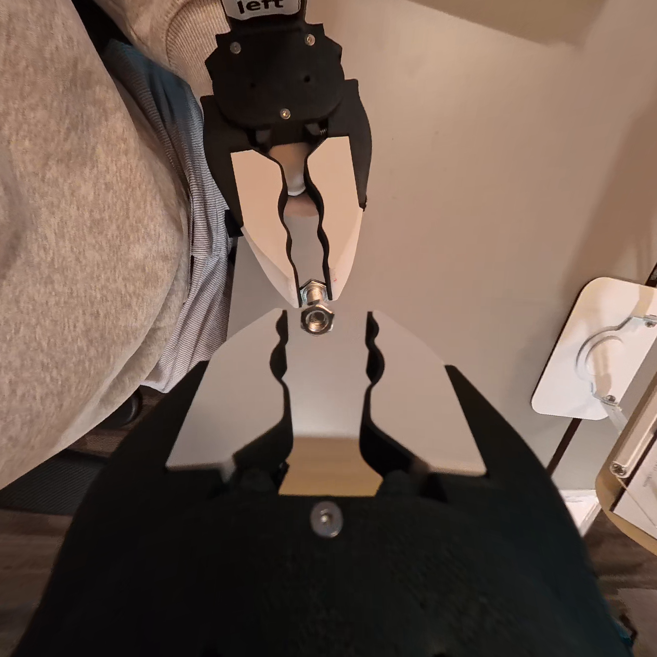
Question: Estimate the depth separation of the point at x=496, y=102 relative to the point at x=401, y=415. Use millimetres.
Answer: About 234 mm further away.

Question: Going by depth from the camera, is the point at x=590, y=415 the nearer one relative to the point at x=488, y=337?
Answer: no

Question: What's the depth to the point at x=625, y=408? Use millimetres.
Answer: It's 480 mm away.

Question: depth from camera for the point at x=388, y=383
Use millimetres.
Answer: Somewhere near 86 mm.

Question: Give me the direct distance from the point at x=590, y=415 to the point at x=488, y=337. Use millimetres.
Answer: Just about 259 mm.

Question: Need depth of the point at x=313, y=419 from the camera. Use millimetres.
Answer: It's roughly 408 mm from the lens.

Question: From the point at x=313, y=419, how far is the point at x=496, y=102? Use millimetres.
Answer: Around 453 mm, point to point.

